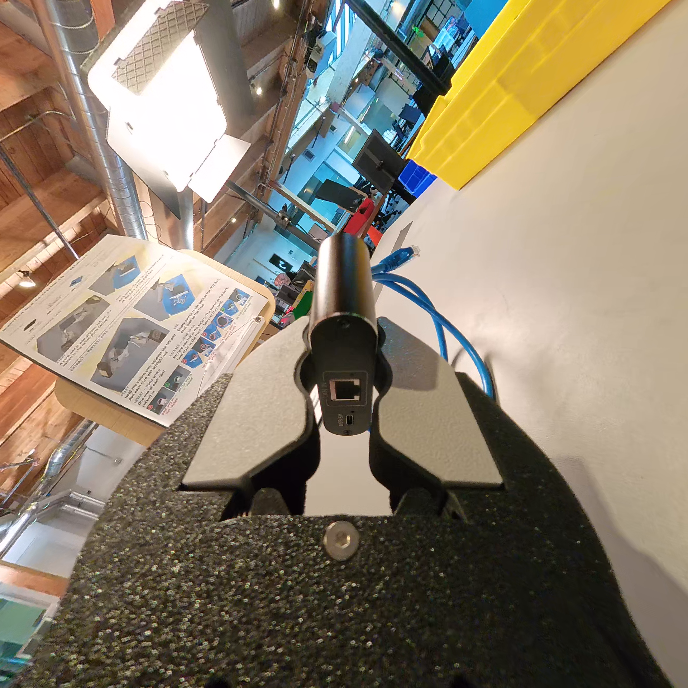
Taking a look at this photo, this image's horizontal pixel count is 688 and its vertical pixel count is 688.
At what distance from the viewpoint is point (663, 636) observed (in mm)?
89

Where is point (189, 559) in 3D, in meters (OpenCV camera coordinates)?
(-0.025, 0.035, 0.047)

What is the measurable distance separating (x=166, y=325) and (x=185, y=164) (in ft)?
1.283

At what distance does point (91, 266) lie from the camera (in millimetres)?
579

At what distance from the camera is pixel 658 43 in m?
0.251

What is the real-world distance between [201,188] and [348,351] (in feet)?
2.502

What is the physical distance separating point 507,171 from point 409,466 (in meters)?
0.433

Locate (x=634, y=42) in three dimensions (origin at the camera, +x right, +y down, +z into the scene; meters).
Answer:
(0.284, -0.295, 0.282)

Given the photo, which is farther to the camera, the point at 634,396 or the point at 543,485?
the point at 634,396

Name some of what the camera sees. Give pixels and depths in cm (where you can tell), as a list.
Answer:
- blue cord (428, 301)
- switch (342, 335): 9.3 cm
- instruction board (123, 327): 49.8 cm

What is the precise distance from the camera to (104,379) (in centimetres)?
46.5

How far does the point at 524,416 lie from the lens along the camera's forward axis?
16.8 cm

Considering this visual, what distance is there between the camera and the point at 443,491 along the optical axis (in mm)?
62

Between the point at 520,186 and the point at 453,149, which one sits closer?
the point at 520,186

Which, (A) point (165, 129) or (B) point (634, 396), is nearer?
(B) point (634, 396)

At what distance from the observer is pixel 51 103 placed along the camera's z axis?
7.979ft

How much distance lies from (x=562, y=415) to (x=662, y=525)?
0.055 meters

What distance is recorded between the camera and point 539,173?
29.9 cm
